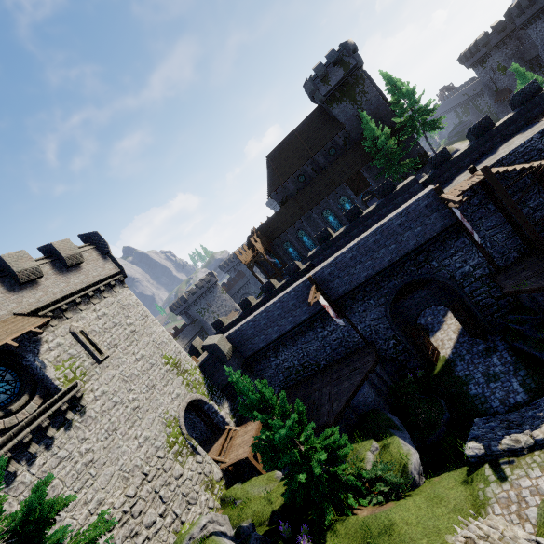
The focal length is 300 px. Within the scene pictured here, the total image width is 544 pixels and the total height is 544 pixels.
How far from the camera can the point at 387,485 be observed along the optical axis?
13.9 metres

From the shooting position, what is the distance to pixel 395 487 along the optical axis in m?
13.2

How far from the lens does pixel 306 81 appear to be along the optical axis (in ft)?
139

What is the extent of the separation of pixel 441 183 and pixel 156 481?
2603 cm

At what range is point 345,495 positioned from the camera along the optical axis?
1306cm

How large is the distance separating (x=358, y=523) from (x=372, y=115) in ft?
150

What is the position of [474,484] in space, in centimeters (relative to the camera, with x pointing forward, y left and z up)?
(1219, -791, -832)

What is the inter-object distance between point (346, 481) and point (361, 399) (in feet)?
21.1

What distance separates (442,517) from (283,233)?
39.6 m

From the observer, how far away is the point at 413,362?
23195 millimetres

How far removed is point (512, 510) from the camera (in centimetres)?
1074

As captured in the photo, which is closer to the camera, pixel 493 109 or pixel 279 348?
pixel 279 348

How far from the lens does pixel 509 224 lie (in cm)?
1886

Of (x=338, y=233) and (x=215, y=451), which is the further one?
(x=338, y=233)

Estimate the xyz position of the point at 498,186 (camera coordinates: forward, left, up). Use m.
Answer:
(16.78, -12.47, 4.72)

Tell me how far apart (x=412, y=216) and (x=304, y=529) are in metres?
17.6

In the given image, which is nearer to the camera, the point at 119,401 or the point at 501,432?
the point at 501,432

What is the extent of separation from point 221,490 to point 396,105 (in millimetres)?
42134

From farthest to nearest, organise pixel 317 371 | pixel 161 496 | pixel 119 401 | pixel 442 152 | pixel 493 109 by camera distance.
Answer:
pixel 493 109 > pixel 317 371 > pixel 442 152 > pixel 119 401 > pixel 161 496

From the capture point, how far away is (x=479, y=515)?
1121 cm

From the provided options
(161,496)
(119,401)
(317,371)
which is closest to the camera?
(161,496)

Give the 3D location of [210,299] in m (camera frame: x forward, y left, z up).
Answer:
(75.26, 15.58, -6.88)

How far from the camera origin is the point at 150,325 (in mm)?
21599
